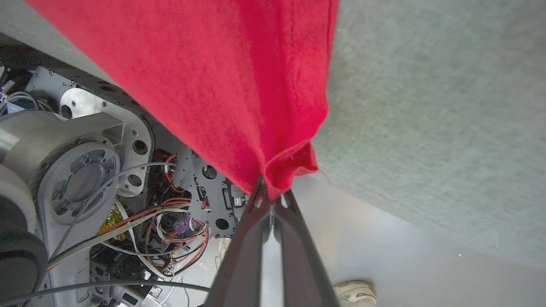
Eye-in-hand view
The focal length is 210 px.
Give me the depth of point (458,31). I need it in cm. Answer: Depth: 6.8cm.
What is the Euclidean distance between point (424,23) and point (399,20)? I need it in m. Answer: About 0.008m.
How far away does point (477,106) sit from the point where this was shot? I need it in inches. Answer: The camera is 3.2in from point (477,106).
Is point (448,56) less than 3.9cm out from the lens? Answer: Nope.
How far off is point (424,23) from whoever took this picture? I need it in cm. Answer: Its depth is about 6.9cm.
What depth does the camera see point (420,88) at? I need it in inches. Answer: Its depth is about 3.2in.
